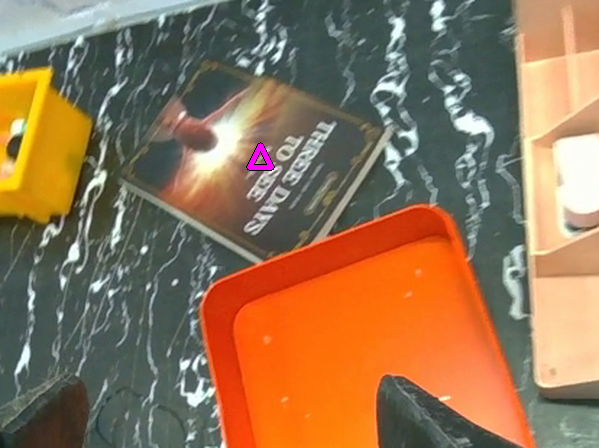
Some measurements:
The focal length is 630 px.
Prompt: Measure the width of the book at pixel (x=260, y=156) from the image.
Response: About 14.7 cm.

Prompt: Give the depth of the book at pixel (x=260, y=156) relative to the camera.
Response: About 52.5 cm.

